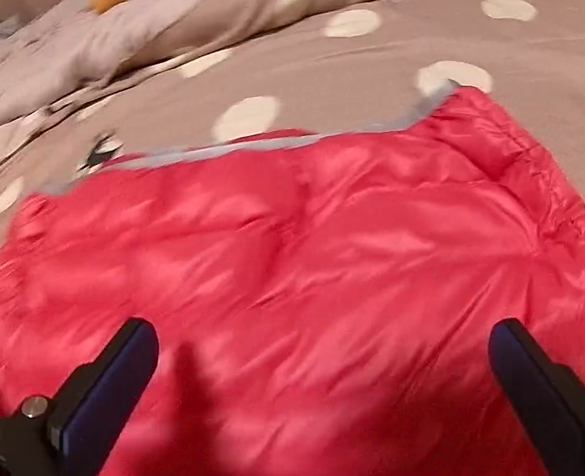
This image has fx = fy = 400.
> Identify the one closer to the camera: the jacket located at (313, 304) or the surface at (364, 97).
jacket located at (313, 304)
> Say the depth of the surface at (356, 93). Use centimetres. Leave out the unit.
32.6
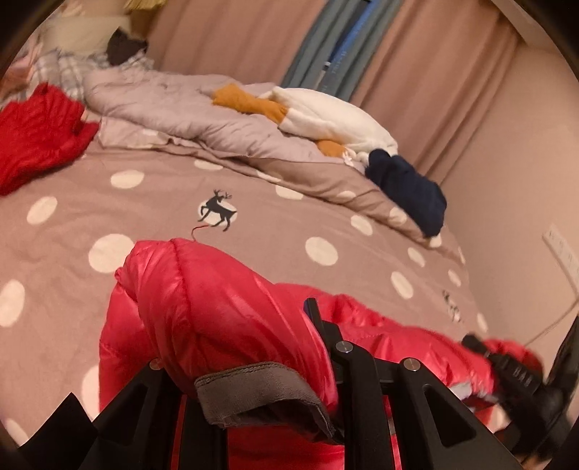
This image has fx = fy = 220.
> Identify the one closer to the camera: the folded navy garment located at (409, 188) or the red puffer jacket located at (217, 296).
red puffer jacket
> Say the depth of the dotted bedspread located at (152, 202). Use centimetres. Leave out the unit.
29.9
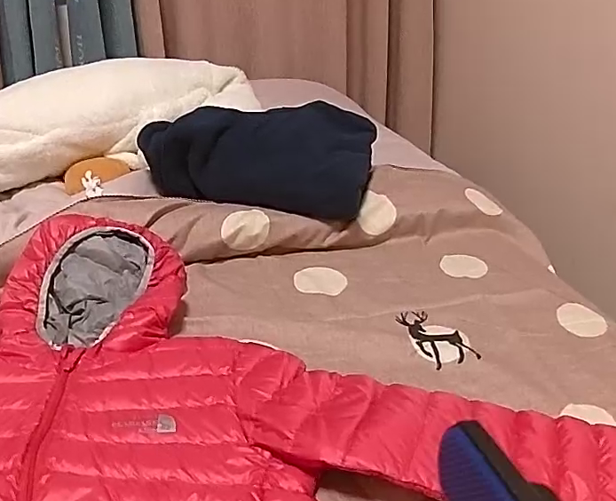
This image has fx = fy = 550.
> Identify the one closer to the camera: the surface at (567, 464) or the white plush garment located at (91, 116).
surface at (567, 464)
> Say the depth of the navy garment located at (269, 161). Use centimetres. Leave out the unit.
70.8
